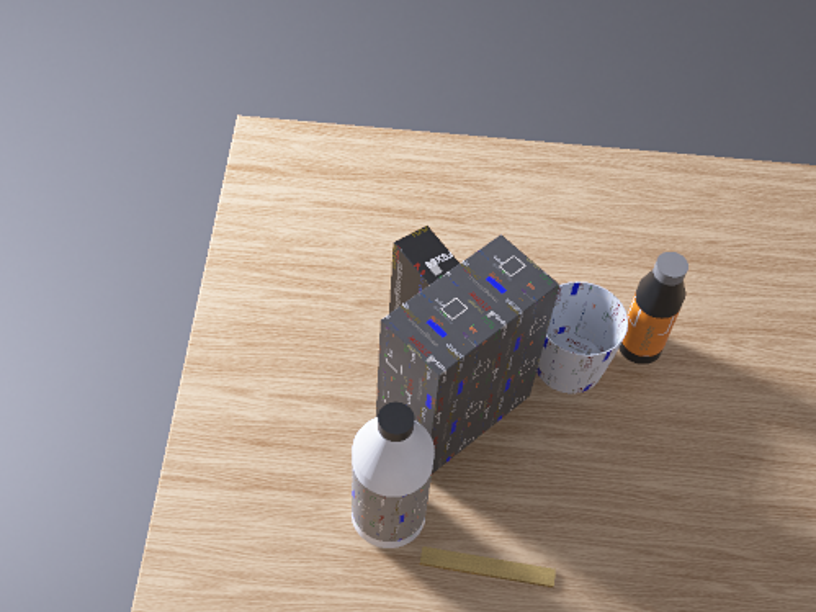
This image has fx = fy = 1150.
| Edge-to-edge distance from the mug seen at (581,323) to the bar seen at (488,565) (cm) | 19 |
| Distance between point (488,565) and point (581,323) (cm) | 28 |
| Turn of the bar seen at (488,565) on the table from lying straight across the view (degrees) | 9 |
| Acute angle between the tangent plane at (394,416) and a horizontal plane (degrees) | 0 |
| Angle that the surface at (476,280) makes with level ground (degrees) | 0 |
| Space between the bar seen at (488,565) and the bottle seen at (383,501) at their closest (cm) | 1 |
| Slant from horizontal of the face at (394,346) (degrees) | 89 |
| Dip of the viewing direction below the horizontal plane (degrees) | 55 |
